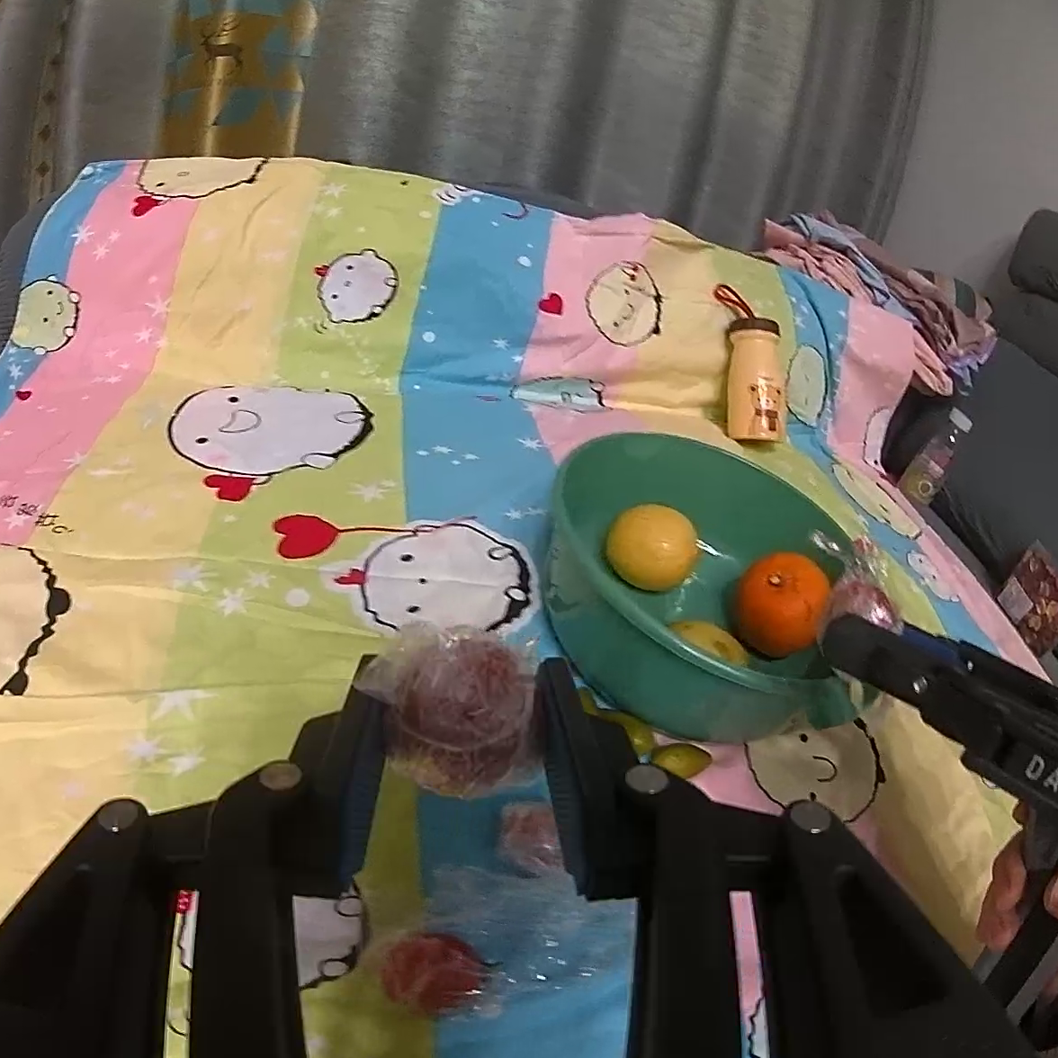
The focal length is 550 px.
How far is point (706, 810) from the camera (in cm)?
6.9
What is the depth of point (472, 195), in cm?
50.8
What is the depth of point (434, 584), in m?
0.31
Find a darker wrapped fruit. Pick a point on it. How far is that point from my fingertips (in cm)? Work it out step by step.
Where the fingertips would meet: pixel (470, 678), depth ≈ 13.1 cm
Darker wrapped fruit: pixel (461, 721), depth ≈ 9.6 cm
Forward = object depth − fingertip depth = 9.6 − 13.1 = -3.5 cm
Right of the fingertips ≈ -0.2 cm
Down from the fingertips ≈ -0.1 cm
Straight-line distance = √(forward² + right² + down²) = √((-3.5)² + (-0.2)² + (-0.1)²) = 3.5 cm
